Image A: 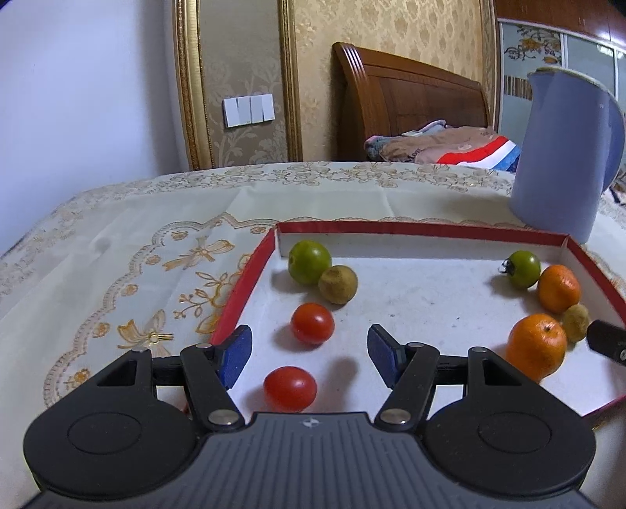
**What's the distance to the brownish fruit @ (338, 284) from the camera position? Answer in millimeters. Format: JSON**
{"value_mm": 200}

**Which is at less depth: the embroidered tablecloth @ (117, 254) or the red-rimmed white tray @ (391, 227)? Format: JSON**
{"value": "red-rimmed white tray"}

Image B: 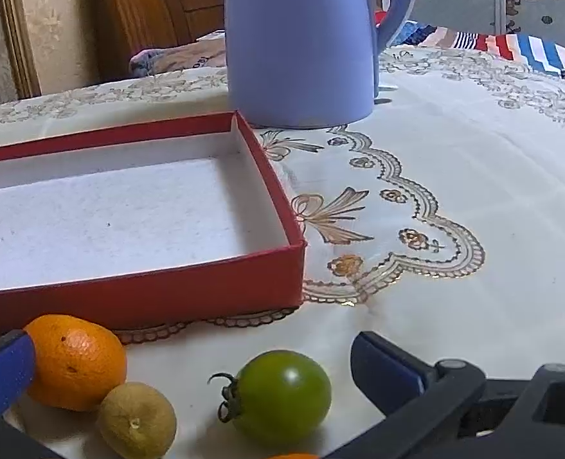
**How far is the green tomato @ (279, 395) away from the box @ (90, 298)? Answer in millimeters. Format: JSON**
{"value_mm": 93}

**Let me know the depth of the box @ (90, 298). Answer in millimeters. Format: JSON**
{"value_mm": 187}

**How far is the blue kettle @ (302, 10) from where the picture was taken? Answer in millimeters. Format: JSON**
{"value_mm": 386}

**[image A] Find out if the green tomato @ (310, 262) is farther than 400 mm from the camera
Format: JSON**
{"value": false}

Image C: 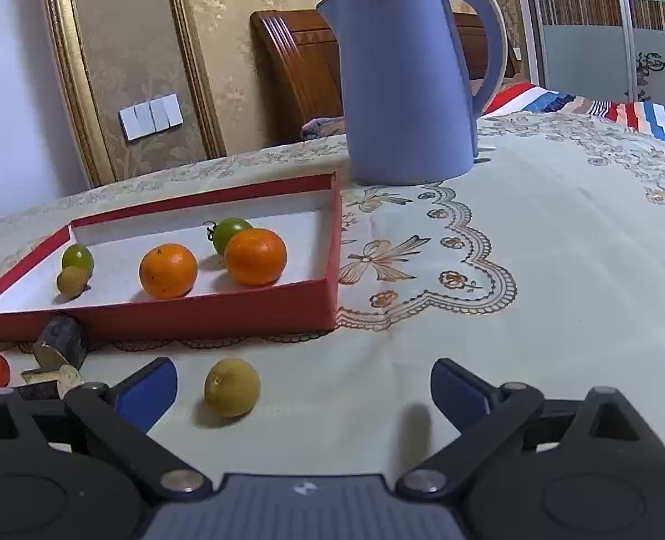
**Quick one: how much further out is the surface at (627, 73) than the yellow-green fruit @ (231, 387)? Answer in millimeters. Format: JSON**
{"value_mm": 2174}

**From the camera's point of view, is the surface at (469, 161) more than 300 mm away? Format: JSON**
{"value": true}

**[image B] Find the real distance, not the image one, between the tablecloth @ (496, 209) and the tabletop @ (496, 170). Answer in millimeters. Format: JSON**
{"value_mm": 65}

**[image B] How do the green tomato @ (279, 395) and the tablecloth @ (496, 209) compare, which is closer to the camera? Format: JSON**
{"value": "green tomato"}

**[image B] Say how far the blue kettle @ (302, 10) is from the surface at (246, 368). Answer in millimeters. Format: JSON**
{"value_mm": 332}

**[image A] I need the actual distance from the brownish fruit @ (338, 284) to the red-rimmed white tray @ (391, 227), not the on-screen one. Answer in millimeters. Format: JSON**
{"value_mm": 83}

